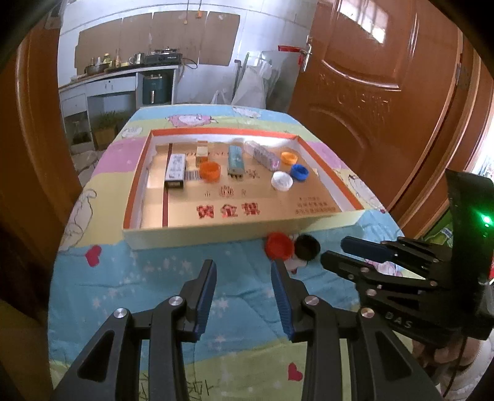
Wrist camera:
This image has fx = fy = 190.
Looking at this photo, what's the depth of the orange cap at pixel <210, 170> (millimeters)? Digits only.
263
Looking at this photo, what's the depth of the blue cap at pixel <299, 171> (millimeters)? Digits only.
310
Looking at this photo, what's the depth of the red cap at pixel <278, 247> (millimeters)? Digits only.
197
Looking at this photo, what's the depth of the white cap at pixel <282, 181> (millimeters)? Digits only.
266
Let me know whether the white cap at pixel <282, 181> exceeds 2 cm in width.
Yes
